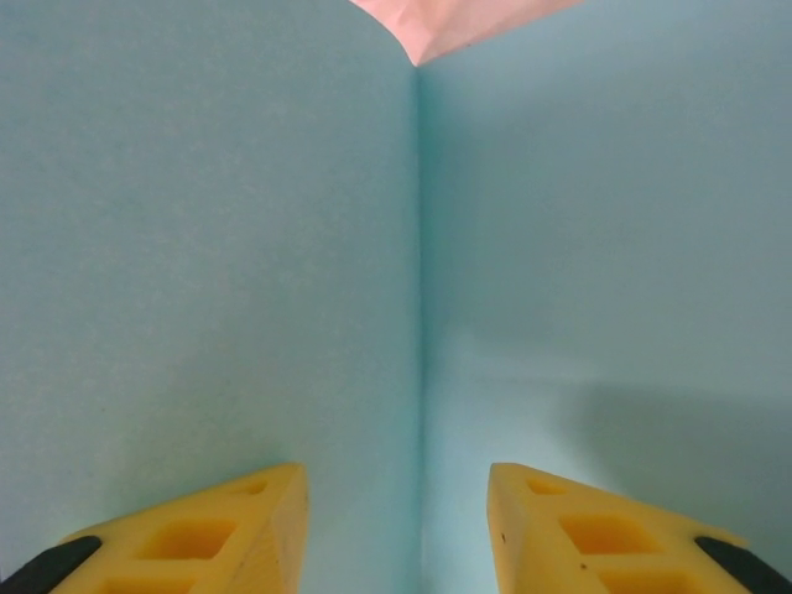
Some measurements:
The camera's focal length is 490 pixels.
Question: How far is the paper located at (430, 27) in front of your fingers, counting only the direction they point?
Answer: 65 millimeters

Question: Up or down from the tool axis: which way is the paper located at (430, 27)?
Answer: up

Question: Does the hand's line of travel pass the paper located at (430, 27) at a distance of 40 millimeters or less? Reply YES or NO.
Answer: NO

